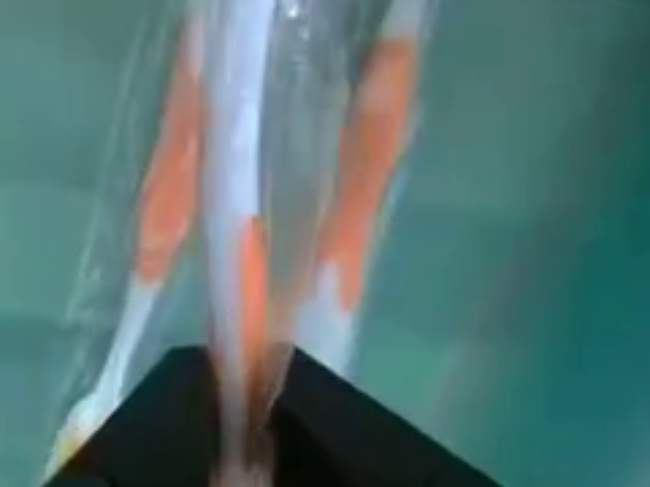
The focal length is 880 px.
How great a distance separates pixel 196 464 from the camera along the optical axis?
0.242ft

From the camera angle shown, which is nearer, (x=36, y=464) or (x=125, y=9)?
(x=125, y=9)

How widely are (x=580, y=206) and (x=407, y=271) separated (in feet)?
0.135

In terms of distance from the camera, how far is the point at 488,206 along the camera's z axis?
0.206 meters

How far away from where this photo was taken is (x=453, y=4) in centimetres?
17.7

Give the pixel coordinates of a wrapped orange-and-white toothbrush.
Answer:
(245,290)

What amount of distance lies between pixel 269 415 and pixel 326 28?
0.099 m

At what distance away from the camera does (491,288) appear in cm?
21.9

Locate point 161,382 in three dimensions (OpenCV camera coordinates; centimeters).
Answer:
(-1.7, 1.5, 9.1)

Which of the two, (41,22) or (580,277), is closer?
(41,22)

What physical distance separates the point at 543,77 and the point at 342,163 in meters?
0.044

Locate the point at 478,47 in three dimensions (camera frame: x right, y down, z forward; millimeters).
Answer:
(30, -40, 184)

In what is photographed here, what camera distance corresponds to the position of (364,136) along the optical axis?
18.8 cm

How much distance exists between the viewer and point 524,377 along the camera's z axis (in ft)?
0.778

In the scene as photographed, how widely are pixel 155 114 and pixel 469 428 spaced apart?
12.4 cm

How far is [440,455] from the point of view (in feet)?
0.253

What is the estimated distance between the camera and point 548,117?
7.75 inches

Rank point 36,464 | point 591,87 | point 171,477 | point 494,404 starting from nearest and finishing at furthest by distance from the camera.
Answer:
1. point 171,477
2. point 591,87
3. point 36,464
4. point 494,404
